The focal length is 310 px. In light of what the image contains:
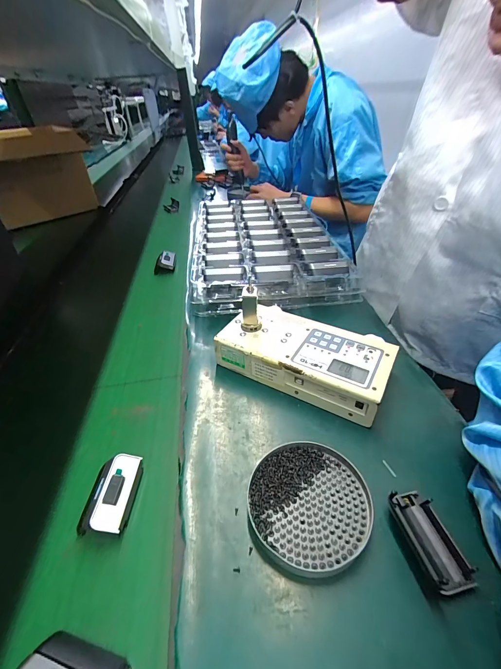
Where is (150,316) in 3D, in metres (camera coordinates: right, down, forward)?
(-0.191, -0.035, 0.586)

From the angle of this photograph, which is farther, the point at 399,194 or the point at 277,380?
the point at 399,194

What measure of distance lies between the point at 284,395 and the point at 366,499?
15.5 centimetres

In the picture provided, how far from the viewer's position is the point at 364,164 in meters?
0.82

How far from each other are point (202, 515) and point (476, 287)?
0.50 metres

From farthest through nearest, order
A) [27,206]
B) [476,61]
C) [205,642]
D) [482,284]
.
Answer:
1. [27,206]
2. [482,284]
3. [476,61]
4. [205,642]

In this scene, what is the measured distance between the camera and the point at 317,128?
0.84 metres

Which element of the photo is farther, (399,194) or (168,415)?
(399,194)

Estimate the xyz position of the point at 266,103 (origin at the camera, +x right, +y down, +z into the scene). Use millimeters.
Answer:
(43, -629, 838)

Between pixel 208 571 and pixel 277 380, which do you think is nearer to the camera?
pixel 208 571

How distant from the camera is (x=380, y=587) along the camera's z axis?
25.4cm

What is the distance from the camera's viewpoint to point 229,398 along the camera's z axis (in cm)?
41.1

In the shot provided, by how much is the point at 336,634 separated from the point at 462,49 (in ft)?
2.04

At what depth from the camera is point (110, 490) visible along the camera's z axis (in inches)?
12.15

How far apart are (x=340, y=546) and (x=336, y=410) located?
148mm

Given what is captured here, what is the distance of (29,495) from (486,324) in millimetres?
826

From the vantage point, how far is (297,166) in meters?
1.05

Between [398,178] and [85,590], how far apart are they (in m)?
0.63

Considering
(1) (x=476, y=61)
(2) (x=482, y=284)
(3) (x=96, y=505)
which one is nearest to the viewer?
(3) (x=96, y=505)

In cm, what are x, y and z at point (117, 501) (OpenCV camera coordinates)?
(-13.2, 16.5, 30.4)

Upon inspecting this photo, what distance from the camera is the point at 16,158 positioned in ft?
3.18

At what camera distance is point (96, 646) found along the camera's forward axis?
0.23 metres

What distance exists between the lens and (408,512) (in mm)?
291
